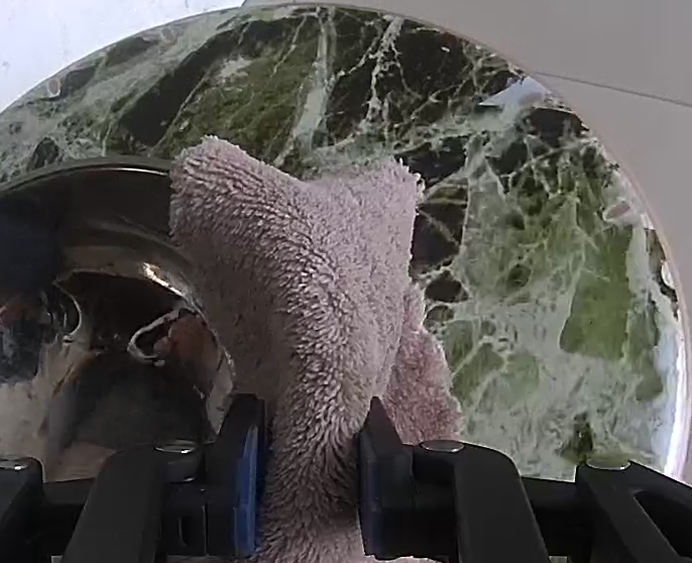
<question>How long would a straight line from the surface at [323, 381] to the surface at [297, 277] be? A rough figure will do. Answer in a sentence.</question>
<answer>A straight line from the surface at [323, 381] to the surface at [297, 277] would be 2 cm long.</answer>
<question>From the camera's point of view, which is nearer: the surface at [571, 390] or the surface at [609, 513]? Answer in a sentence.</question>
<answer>Between the surface at [571, 390] and the surface at [609, 513], the lens is nearest to the surface at [609, 513].</answer>
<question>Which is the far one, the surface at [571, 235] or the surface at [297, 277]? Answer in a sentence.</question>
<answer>Comparing the surface at [297, 277] and the surface at [571, 235], the more distant object is the surface at [571, 235].</answer>
